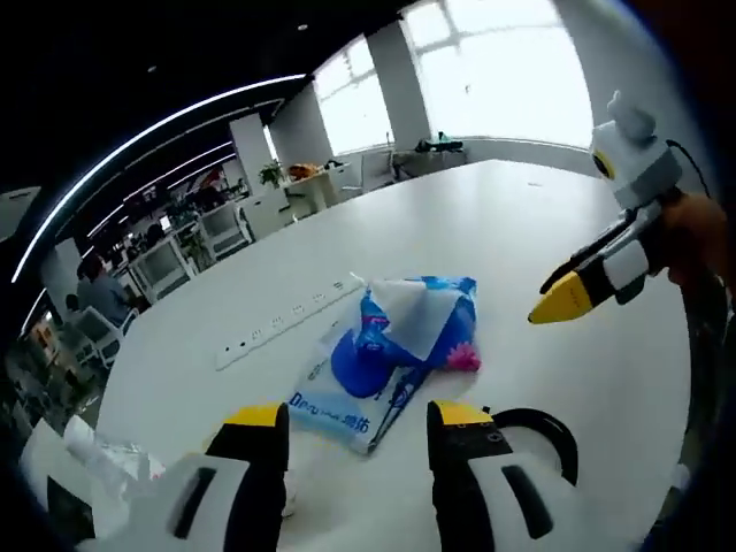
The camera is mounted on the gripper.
> What distance separates the point at (455, 202) from the camera?
approx. 0.702 meters
> Which is farther out, the point at (374, 269) or the point at (439, 114)?
the point at (439, 114)
> Is the point at (201, 432) nearer the camera than the point at (457, 461) is?
no
> How far from the point at (274, 316) is the point at (446, 432)?
approx. 0.459 meters
> 0.035 meters: is the point at (446, 432) farther than that from the camera?
yes
